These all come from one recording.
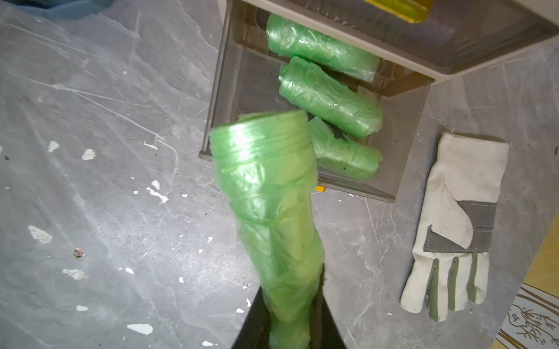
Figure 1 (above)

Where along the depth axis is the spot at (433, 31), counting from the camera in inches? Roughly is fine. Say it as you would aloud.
Five inches.

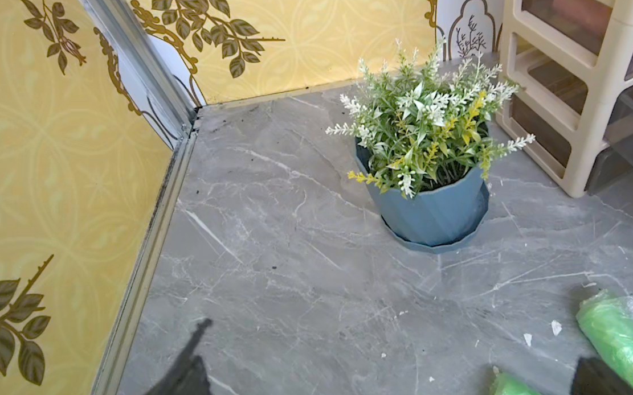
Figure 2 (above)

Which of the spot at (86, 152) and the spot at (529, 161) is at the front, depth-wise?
The spot at (529, 161).

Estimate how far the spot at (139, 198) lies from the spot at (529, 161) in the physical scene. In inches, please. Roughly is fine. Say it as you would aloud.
Twenty-two inches.

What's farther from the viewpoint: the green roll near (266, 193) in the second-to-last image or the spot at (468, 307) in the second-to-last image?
The spot at (468, 307) in the second-to-last image.

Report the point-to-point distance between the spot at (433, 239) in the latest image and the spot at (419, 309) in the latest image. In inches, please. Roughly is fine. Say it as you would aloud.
Three inches.

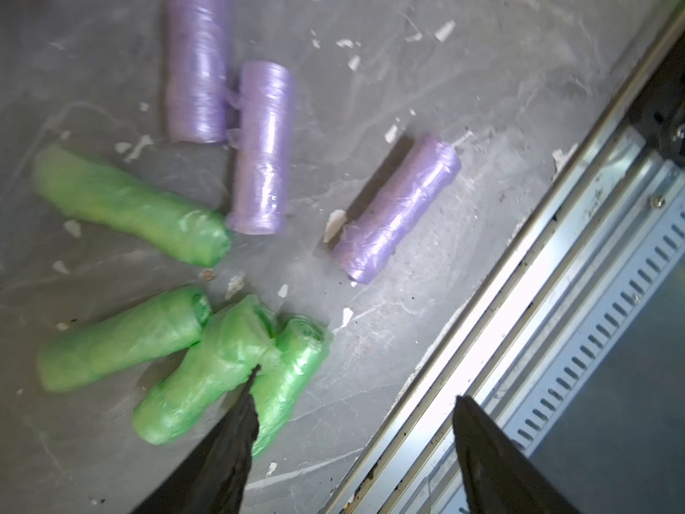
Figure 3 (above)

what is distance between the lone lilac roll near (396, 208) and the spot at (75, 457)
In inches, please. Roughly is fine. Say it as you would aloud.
Twelve inches.

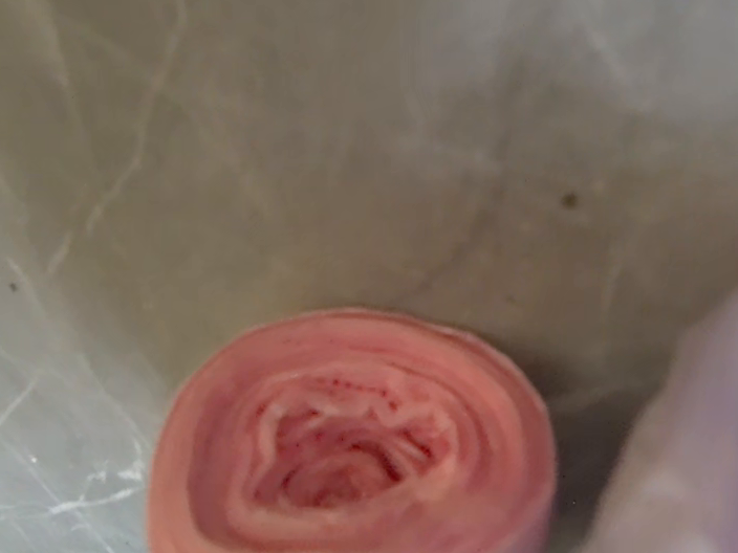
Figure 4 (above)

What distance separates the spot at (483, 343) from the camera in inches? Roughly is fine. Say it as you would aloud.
Three inches.

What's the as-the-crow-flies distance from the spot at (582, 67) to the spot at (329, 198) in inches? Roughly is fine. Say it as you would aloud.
One inch.

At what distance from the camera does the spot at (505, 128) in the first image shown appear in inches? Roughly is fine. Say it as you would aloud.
Twelve inches.

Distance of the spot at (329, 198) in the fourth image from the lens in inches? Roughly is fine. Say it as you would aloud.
Three inches.

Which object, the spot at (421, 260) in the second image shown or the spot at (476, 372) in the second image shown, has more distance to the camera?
The spot at (421, 260) in the second image shown.

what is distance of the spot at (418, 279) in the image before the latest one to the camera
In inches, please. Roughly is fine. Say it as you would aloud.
Nine inches.

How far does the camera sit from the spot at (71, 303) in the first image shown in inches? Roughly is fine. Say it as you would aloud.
Eight inches.

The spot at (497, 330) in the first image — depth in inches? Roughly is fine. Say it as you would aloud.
Fourteen inches.

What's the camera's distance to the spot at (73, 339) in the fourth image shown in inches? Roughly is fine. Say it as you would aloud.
Four inches.

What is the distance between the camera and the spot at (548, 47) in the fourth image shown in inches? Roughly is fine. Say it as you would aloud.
Two inches.

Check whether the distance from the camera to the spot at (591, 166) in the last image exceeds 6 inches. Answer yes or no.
No.

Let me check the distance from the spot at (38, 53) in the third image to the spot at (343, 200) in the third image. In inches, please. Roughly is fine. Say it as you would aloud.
Nine inches.

